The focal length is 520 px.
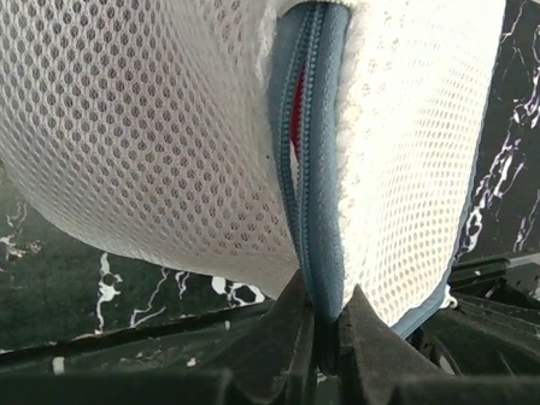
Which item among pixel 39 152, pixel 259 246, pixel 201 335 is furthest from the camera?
pixel 201 335

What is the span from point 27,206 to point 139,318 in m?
0.085

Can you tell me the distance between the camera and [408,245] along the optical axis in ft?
0.550

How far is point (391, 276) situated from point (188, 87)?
83 millimetres

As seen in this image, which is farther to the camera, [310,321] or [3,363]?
[3,363]

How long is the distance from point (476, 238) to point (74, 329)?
0.343 metres

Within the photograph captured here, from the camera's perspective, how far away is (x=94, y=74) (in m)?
0.160

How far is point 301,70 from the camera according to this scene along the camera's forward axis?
0.107 meters

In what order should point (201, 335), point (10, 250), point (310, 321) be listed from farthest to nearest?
point (201, 335) → point (10, 250) → point (310, 321)

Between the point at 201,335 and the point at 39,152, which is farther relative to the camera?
the point at 201,335

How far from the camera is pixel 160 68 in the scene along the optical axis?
15.1 centimetres

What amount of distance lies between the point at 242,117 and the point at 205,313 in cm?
19.9

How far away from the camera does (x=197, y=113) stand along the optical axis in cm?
14.7

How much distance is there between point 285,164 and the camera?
113 millimetres

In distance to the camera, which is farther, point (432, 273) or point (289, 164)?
point (432, 273)

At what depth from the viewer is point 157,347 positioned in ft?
0.984

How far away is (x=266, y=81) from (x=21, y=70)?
0.089m

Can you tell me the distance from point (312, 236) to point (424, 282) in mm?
83

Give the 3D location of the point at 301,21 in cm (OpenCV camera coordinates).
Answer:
(0.7, -3.7, 10.6)

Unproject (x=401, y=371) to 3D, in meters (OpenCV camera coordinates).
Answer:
(0.020, 0.026, 0.077)

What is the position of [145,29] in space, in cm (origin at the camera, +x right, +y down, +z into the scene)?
(-3.4, -4.8, 15.2)

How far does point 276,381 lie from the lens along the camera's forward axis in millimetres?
74

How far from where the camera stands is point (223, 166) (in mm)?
146
